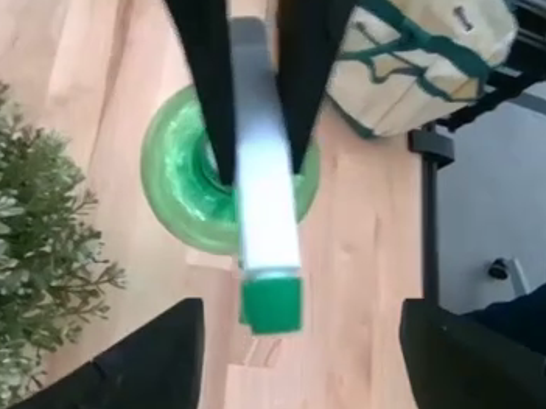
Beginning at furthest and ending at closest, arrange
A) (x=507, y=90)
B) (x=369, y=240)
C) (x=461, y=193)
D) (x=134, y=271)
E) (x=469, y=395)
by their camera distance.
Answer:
1. (x=461, y=193)
2. (x=507, y=90)
3. (x=369, y=240)
4. (x=134, y=271)
5. (x=469, y=395)

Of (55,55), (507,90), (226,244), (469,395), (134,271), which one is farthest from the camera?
(507,90)

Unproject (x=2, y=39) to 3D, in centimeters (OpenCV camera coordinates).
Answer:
(-23.0, -13.9, 42.8)

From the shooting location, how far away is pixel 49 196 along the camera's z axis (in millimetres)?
248

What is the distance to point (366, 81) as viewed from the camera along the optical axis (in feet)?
1.54

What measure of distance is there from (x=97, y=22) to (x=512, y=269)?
5.017ft

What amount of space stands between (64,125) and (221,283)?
189 mm

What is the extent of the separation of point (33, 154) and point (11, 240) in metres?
0.05

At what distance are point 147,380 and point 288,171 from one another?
79 millimetres

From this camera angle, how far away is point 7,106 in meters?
0.29

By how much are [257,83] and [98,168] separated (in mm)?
314

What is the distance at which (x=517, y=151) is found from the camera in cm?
189.0

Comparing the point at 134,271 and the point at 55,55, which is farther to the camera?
the point at 55,55

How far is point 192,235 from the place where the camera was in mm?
205

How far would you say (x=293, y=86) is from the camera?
0.13 metres

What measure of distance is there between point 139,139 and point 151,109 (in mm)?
33

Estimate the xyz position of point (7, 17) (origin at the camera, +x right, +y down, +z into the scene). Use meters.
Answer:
(-0.229, -0.160, 0.436)

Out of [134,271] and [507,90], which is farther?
[507,90]

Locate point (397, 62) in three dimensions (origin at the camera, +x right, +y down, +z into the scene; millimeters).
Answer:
(105, -119, 439)

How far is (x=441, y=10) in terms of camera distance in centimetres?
43.0

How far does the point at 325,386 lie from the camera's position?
440 mm

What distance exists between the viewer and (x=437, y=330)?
0.09 metres

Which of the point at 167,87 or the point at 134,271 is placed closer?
the point at 134,271
